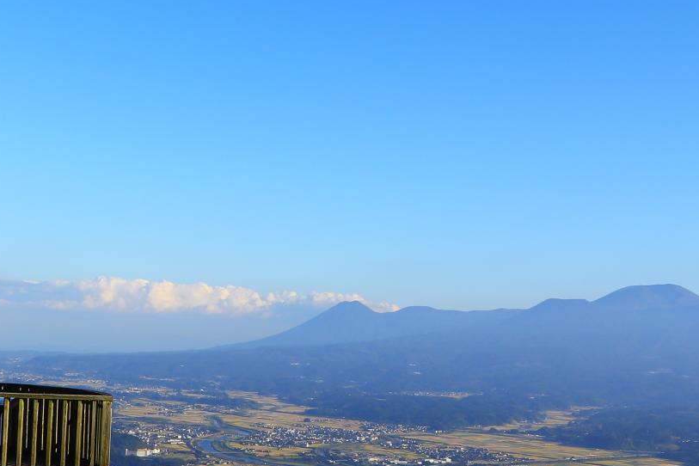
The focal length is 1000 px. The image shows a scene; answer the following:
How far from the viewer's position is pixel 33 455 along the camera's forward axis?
11732mm

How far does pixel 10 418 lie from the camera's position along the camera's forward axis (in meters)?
12.2

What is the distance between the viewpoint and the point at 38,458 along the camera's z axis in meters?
13.0

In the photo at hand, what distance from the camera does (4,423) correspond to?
11.9 meters
